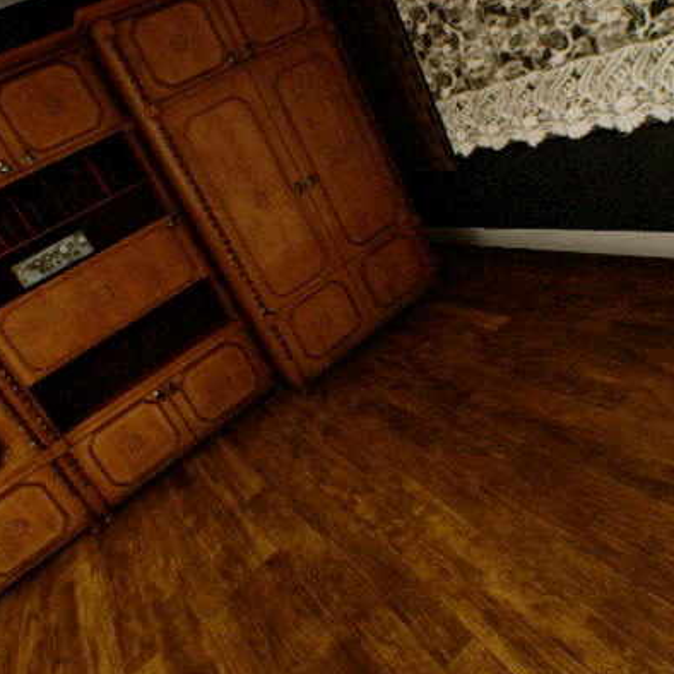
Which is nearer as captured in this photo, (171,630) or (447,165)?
(171,630)

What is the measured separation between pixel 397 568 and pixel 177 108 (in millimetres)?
2541

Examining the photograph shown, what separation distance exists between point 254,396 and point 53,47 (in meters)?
2.45

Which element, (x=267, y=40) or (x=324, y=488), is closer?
(x=324, y=488)

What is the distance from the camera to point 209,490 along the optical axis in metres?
3.30

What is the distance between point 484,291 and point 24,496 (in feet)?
10.1

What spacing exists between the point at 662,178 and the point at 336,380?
7.31 ft

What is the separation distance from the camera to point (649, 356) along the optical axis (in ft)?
8.59

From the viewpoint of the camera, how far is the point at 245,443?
11.6ft

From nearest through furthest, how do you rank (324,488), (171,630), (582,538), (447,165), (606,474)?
(582,538)
(606,474)
(171,630)
(324,488)
(447,165)

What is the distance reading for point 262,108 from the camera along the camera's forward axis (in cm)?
317

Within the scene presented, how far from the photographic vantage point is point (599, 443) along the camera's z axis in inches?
92.5

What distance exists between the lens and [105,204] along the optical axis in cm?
341

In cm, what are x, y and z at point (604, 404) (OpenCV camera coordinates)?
(117, 27, 251)

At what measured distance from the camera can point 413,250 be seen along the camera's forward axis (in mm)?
3928

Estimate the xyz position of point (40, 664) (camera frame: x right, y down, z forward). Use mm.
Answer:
(-1379, 1483, 2756)

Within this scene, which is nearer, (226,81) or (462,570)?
(462,570)

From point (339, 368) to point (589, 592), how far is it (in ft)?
6.98

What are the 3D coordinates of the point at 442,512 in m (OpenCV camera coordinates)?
(0.43, 0.70, 2.43)

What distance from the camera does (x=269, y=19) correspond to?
3.07 metres

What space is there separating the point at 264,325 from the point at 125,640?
171 centimetres

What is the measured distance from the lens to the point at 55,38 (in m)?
2.73

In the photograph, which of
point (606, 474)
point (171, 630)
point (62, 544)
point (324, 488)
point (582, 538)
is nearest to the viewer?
point (582, 538)
